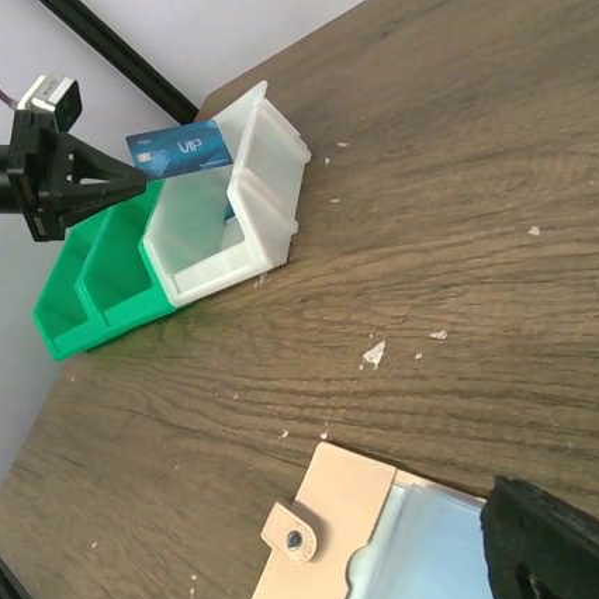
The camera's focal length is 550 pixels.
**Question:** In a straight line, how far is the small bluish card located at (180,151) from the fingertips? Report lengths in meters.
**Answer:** 0.432

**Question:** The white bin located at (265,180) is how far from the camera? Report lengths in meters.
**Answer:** 0.456

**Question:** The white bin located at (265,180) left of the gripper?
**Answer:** no

